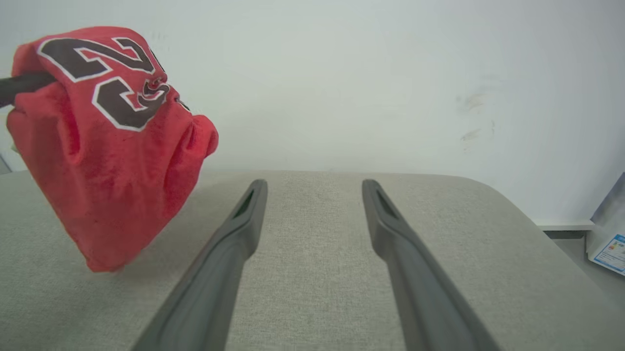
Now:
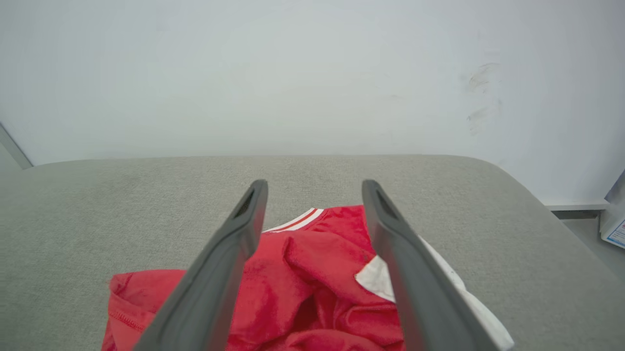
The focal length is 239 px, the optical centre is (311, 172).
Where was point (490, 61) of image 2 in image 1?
[486, 84]
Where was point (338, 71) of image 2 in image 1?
[337, 88]
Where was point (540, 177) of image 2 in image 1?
[531, 197]
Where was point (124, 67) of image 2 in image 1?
hidden
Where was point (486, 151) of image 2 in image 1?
[479, 171]
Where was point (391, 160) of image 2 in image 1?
[389, 179]
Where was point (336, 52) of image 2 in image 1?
[336, 69]
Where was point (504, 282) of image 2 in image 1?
[510, 312]
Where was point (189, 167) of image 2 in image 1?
hidden
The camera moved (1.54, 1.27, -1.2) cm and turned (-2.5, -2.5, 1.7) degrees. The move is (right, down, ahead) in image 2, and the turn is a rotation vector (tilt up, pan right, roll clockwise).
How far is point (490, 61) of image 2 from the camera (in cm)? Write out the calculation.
Match in image 1: (486, 84)
Lens distortion: too large to triangulate
Depth by eye ≈ 52.3 cm
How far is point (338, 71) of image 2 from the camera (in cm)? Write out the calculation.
Match in image 1: (337, 88)
Lens distortion: small
With the camera's turn undone = (337, 88) rotated by (2.5, 2.5, -1.7) degrees = (345, 75)
Shift in x = 345 - 338 = 7 px, too small to triangulate
Depth by eye ≈ 55.8 cm
